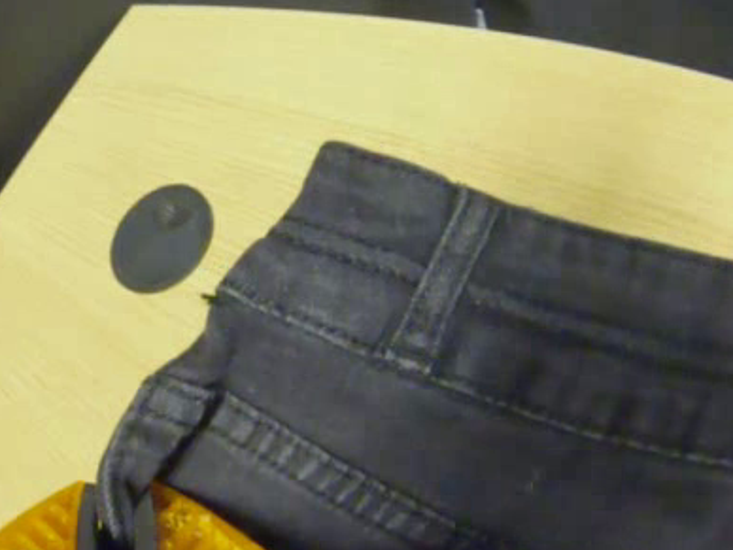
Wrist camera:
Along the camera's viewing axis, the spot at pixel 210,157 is 277mm out.
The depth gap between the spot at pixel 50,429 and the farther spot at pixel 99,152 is 68mm.
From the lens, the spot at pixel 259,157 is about 267mm away.
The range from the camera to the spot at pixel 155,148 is 294mm.
